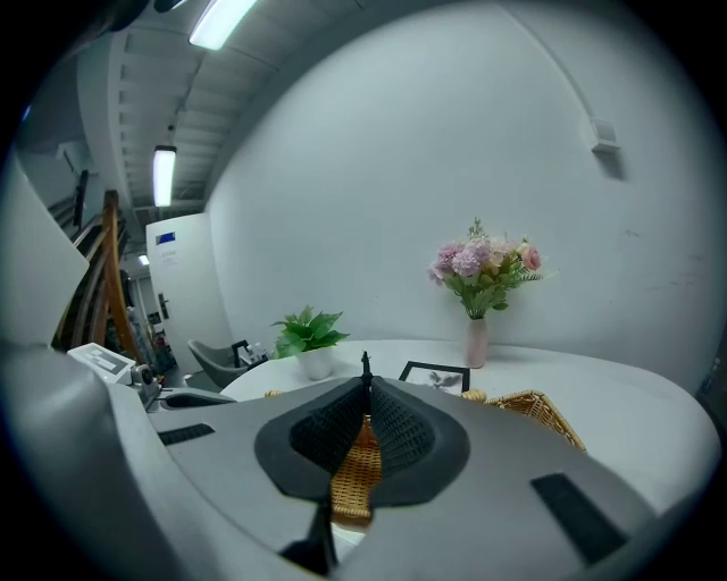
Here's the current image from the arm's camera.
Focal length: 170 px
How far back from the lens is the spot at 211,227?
The spot at 211,227 sits about 1702 mm away.

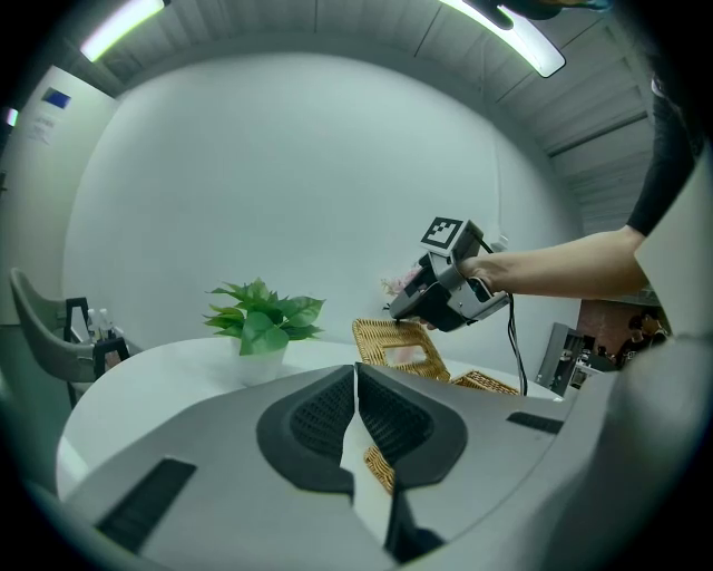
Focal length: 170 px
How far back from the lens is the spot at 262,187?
The spot at 262,187 sits about 512 mm away.

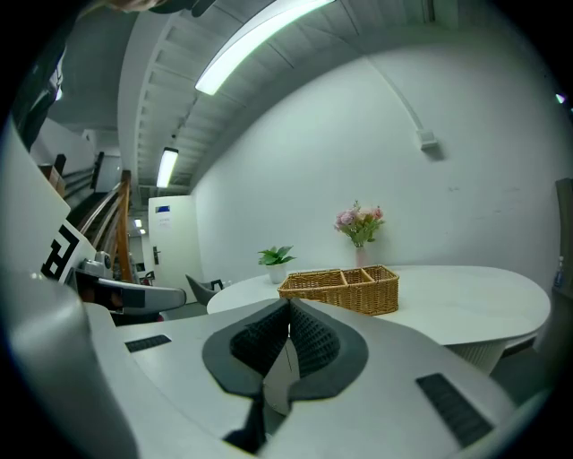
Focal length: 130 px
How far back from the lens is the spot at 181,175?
The spot at 181,175 sits about 2475 mm away.

